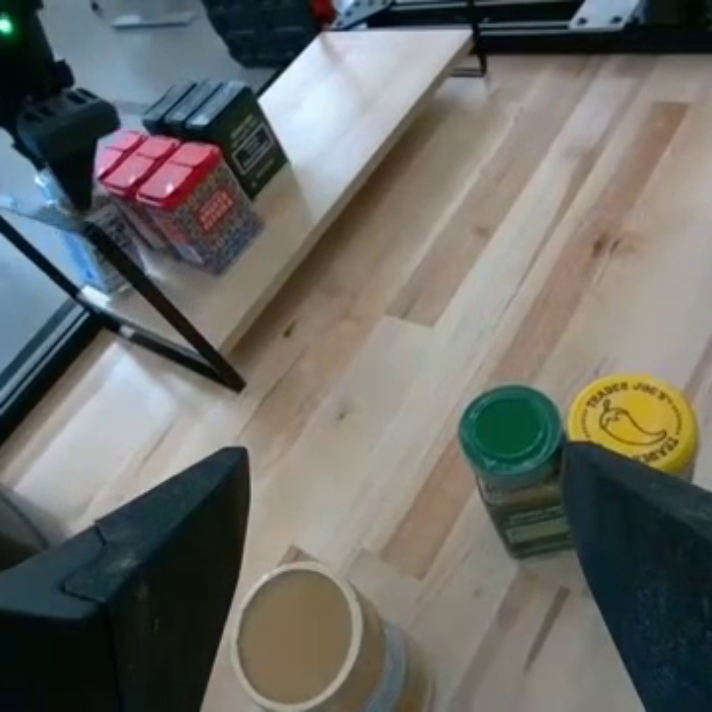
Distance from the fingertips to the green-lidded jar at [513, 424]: 181 millimetres.
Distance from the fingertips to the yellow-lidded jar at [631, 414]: 185 millimetres.
